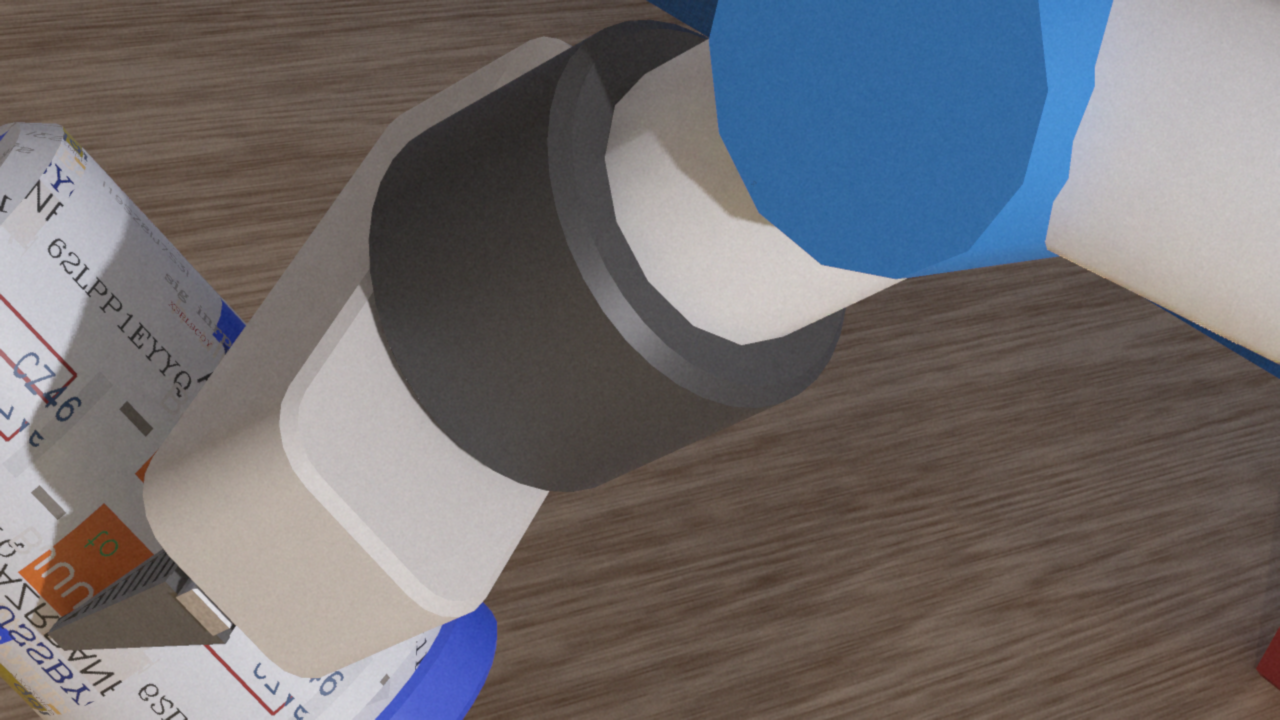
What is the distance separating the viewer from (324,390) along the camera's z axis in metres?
0.68

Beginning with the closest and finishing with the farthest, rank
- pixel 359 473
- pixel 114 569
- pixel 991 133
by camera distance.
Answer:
1. pixel 991 133
2. pixel 359 473
3. pixel 114 569

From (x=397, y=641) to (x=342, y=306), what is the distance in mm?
61

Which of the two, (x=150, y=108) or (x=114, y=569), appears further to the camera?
(x=150, y=108)

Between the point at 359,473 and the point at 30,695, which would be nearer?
the point at 359,473

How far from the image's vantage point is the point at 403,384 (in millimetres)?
691

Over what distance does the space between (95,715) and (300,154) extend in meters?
2.31

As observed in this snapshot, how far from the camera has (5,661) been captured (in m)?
0.77

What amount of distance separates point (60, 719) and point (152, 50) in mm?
2384

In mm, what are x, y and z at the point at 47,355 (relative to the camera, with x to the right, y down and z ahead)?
(-114, -1, 743)

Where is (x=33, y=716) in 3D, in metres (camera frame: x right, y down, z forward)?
(-0.360, 0.212, 2.298)

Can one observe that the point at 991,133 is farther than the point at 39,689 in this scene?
No

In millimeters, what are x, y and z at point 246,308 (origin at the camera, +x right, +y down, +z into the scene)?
(-287, -38, 2822)

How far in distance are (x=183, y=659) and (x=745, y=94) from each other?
0.20m

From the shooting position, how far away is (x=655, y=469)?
112.26 inches

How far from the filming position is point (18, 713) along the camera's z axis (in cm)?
229.5

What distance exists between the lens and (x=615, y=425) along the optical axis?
0.68 meters

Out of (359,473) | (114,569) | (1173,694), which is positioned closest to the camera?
(359,473)

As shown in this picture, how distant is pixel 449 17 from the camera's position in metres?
3.41

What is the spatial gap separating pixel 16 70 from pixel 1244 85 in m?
2.49

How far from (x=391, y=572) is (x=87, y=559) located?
0.10 meters

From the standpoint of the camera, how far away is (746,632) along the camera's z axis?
2.70 meters

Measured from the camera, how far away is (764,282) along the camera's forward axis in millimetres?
654
